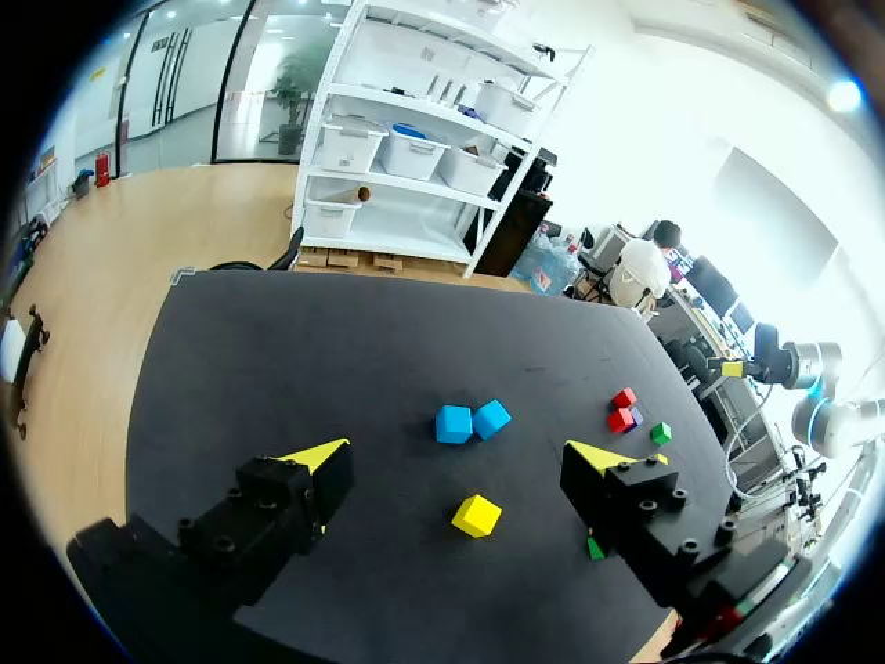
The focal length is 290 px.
(1) If this photo were rotated a quarter turn counterclockwise, would the blue cube seen at [452, 418] end up above or below the small green cube seen at [661, 435]?
[A] above
[B] below
Solution: B
(2) If the image centre were the origin and the x-axis pointed right, would the small green cube seen at [661, 435]'s x value be positive or negative?
[A] positive
[B] negative
Solution: A
(3) Would a robot be mistaken if it reported that the blue cube seen at [452, 418] appears left of the red cube seen at [618, 421] in the camera image?
[A] yes
[B] no
Solution: B
(4) Sorting objects by depth in ascending order, with depth measured from the camera, which comes last, the yellow cube seen at [477, 515] or the red cube seen at [618, 421]?
[A] the red cube
[B] the yellow cube
Solution: A
(5) If a robot misplaced the red cube seen at [618, 421] onto the yellow cube seen at [477, 515]'s location, which direction in the image fixes it, left or right?
[A] left
[B] right
Solution: B
